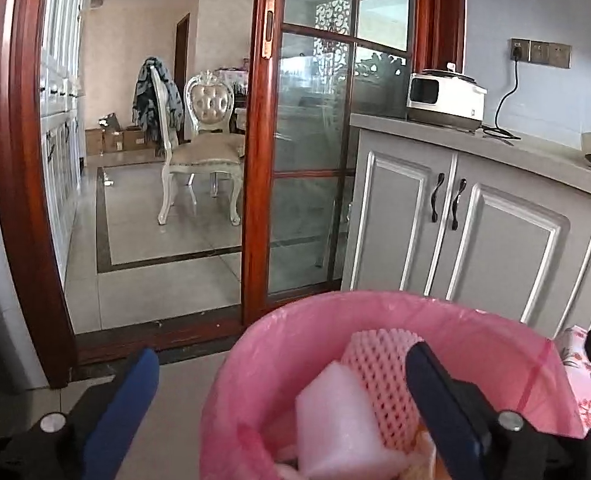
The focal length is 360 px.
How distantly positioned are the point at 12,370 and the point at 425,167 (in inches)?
52.79

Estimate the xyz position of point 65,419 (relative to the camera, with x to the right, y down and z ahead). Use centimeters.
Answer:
(-5.5, 4.2, 6.6)

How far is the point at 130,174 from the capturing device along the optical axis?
3613 mm

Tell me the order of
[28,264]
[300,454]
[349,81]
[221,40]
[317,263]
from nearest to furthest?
[300,454], [28,264], [349,81], [317,263], [221,40]

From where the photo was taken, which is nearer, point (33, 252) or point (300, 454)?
point (300, 454)

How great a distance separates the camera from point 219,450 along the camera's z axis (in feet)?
0.488

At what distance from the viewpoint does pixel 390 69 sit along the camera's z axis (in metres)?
1.296

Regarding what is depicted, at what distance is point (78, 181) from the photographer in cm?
289.3

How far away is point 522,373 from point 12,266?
1062 millimetres

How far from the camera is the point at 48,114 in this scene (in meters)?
1.182

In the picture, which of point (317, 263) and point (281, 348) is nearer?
point (281, 348)

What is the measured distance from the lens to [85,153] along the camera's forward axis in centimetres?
412.0

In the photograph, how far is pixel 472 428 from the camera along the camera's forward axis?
68 millimetres

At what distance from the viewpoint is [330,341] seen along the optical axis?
0.296 m

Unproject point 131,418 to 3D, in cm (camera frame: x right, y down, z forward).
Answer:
(-4.5, 4.9, 8.3)

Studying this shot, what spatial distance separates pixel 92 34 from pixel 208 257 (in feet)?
14.060

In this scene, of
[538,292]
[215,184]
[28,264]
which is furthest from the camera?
[215,184]

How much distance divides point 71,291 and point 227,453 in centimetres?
164.7

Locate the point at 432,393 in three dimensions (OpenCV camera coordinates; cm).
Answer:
(3.8, 4.2, 8.9)

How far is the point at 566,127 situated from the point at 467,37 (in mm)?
572

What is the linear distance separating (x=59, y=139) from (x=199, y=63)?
10.261 ft

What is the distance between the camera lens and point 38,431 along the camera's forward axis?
2.32 inches

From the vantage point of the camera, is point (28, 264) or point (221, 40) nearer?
point (28, 264)
